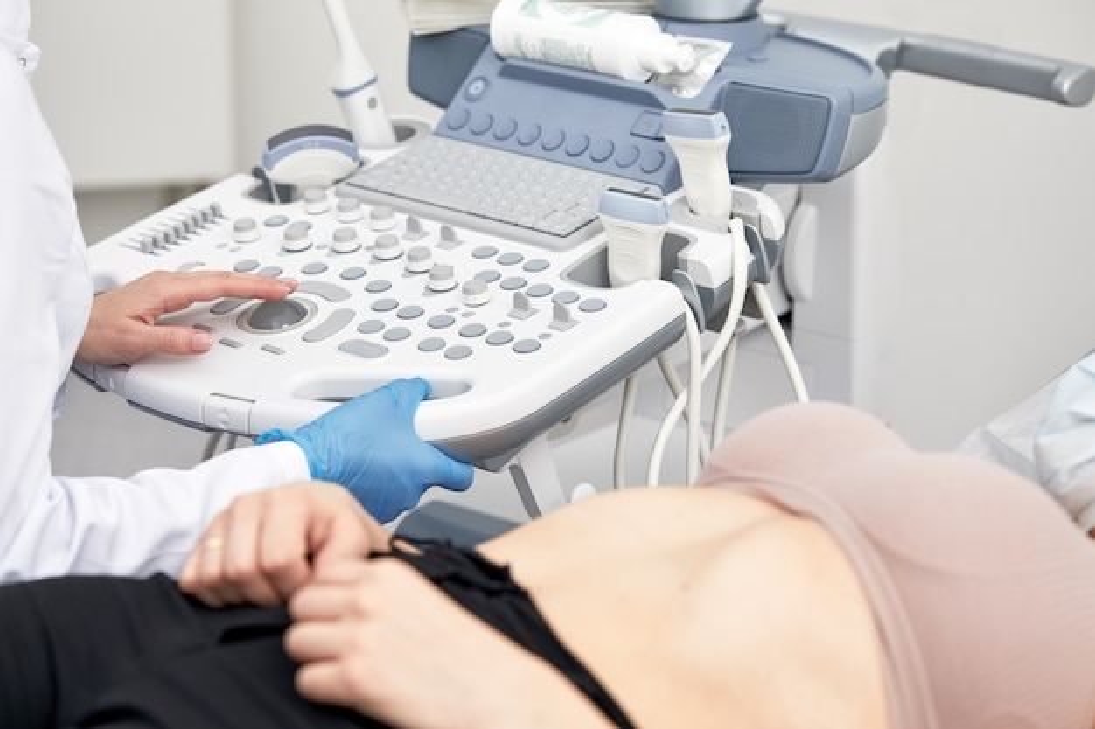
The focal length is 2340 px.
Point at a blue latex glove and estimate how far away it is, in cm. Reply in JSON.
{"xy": [376, 450], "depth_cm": 175.1}
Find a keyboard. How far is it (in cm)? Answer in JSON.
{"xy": [490, 191], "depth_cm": 204.3}
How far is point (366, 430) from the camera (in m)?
1.753
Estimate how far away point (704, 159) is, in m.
1.955
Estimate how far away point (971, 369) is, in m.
2.634
